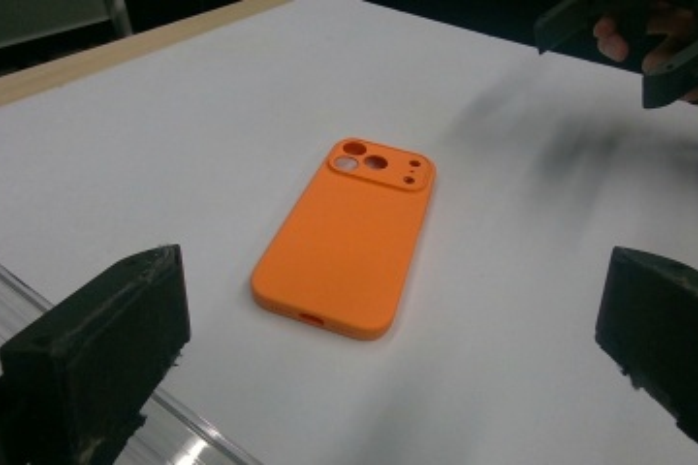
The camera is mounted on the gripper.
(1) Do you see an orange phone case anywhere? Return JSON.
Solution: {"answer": true}
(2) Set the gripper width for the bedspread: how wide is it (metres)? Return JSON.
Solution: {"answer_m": null}
